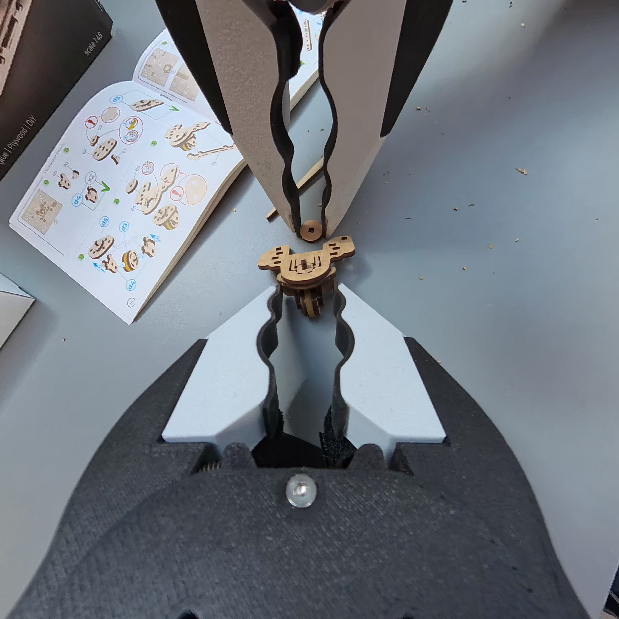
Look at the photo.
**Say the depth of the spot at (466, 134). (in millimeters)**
I'd say 168 mm.

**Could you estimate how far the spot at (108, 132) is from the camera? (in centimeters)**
About 19.2 cm.

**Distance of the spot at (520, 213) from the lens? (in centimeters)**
15.3 cm from the camera.

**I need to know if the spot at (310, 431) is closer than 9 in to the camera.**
yes

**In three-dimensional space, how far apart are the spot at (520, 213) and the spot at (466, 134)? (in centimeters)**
Approximately 6.3 cm.

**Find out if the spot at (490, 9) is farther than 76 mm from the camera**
yes

